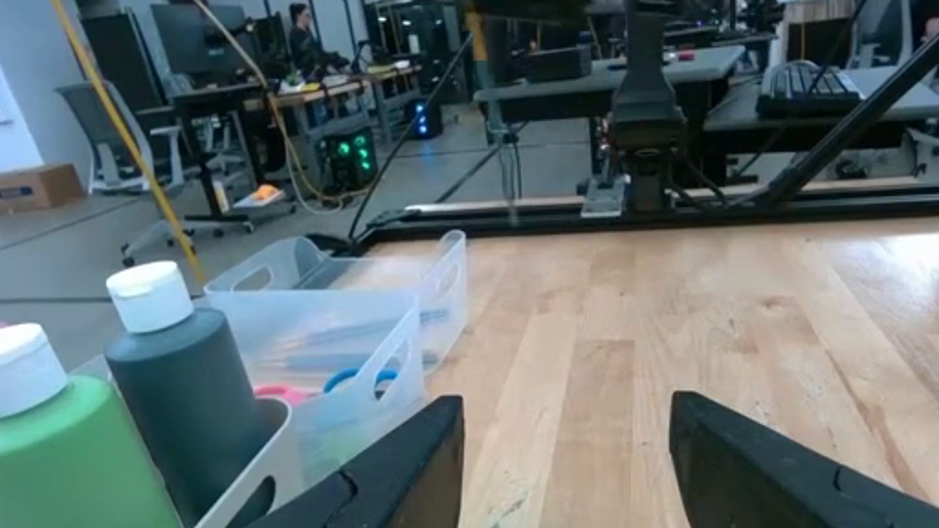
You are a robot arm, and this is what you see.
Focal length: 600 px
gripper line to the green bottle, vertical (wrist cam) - Down: 2.2 inches.
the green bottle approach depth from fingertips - 2.6 inches.
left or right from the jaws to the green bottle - Left.
